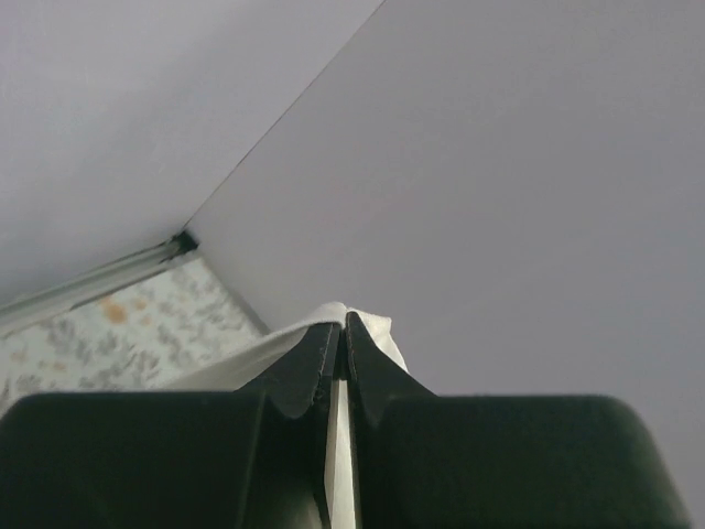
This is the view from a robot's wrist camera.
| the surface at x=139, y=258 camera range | 66.5 cm |
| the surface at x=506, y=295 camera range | 58.6 cm |
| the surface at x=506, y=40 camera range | 49.2 cm |
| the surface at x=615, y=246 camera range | 51.5 cm |
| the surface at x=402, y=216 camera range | 60.8 cm |
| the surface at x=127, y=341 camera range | 56.8 cm |
